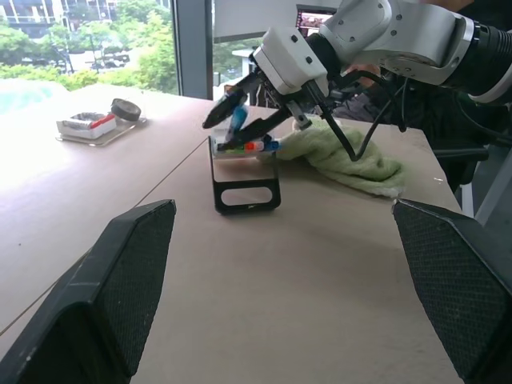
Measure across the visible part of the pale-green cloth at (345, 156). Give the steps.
Actual size ≈ 16.0 cm
Opposite edges: (288, 134), (404, 180)
Apparent size = √((404 − 288)² + (180 − 134)²) = 125 px
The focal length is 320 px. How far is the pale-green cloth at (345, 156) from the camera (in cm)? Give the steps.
Depth = focal length × actual size ÷ apparent size = 320 × 16.0 ÷ 125 = 41.0 cm
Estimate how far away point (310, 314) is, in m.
0.248
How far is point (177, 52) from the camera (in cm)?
115.7
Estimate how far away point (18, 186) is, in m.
0.380
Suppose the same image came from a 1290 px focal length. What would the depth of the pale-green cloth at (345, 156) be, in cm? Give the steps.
Depth = focal length × actual size ÷ apparent size = 1290 × 16.0 ÷ 125 = 165.1 cm
